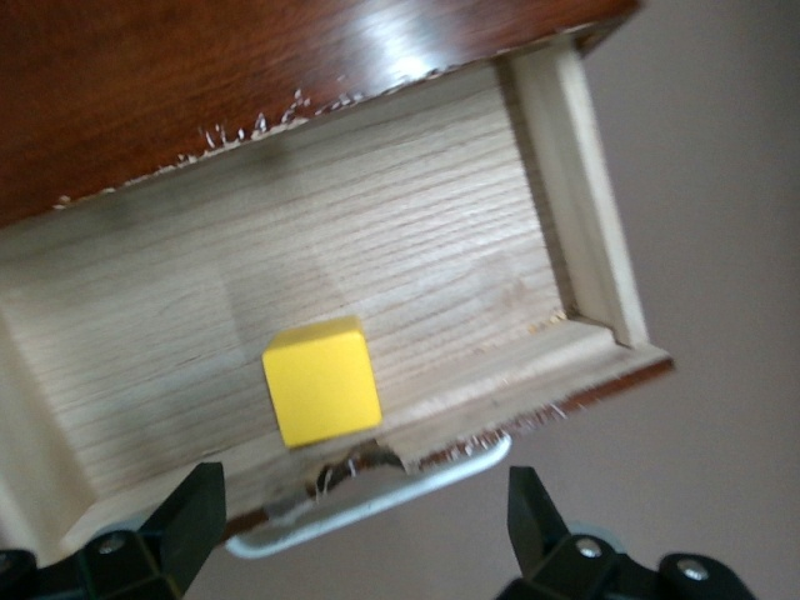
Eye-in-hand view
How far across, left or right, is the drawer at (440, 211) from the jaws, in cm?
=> right: 3.3 centimetres
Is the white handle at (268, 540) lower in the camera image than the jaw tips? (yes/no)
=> yes
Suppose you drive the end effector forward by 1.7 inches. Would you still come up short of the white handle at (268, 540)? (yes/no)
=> yes
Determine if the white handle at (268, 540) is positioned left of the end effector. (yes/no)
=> yes
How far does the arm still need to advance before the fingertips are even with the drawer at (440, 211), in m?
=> approximately 0.123 metres
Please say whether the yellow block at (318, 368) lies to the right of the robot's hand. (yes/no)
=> no
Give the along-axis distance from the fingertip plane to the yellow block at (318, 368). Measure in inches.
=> approximately 2.6 inches
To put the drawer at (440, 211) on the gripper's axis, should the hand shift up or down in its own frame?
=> up
